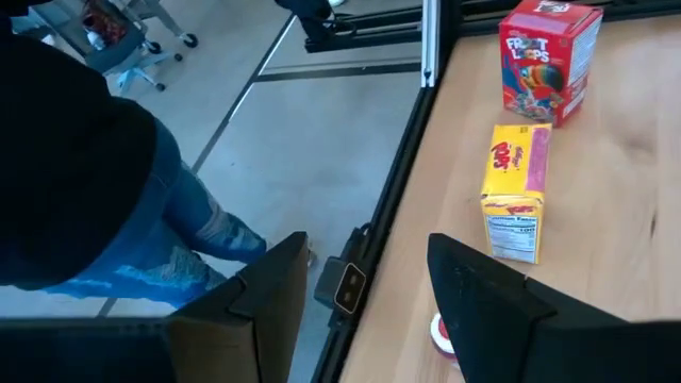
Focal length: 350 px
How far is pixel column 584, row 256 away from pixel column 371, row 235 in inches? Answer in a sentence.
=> Going straight from pixel column 584, row 256 to pixel column 371, row 235 covers 8.2 inches.
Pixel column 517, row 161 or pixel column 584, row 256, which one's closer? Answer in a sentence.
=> Of pixel column 584, row 256 and pixel column 517, row 161, the one in front from the camera's view is pixel column 517, row 161.
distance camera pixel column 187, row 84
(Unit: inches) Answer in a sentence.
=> The camera sees pixel column 187, row 84 at a depth of 112.1 inches.
